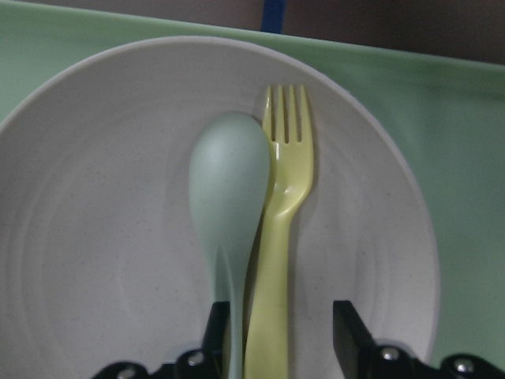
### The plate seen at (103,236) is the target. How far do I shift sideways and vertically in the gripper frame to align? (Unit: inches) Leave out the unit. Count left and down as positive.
+3.3, -1.4

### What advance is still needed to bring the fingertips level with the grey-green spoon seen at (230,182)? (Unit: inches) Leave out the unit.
0.4

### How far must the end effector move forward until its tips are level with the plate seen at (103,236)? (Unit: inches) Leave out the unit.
0.7

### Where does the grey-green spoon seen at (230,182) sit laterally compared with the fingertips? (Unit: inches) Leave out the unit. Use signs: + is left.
+0.9

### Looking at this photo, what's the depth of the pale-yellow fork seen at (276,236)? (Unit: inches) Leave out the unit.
6.6

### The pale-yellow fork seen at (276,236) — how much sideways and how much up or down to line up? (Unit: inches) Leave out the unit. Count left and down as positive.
+0.1, -1.4

